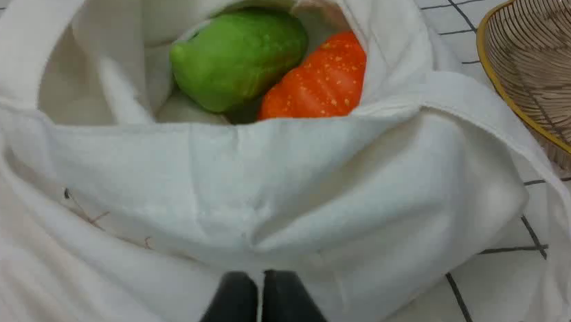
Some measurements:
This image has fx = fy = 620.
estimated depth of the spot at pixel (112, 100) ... 0.22 m
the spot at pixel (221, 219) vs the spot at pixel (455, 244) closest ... the spot at pixel (221, 219)
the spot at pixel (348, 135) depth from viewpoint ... 0.18 m
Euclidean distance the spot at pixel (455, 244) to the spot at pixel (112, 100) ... 0.13 m
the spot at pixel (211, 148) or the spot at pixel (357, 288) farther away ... the spot at pixel (357, 288)
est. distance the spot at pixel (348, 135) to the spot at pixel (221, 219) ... 0.04 m
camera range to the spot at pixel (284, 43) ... 0.30 m
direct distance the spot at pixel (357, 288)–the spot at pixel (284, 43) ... 0.14 m
